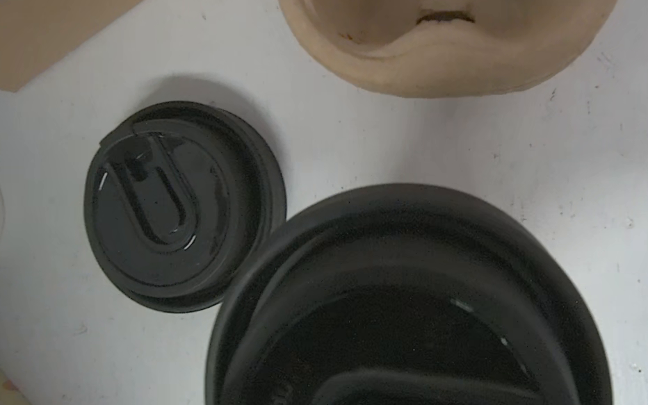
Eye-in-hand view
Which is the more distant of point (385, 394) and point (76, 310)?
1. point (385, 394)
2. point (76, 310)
2
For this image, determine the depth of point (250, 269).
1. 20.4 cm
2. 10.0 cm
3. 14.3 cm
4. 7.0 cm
2
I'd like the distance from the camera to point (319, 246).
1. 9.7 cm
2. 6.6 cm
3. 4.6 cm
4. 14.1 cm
1
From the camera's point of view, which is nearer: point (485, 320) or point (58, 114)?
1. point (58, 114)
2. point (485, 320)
2
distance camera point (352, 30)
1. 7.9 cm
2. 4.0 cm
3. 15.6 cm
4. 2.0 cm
3
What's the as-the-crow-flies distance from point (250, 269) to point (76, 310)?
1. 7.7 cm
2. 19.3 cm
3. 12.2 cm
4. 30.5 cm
2
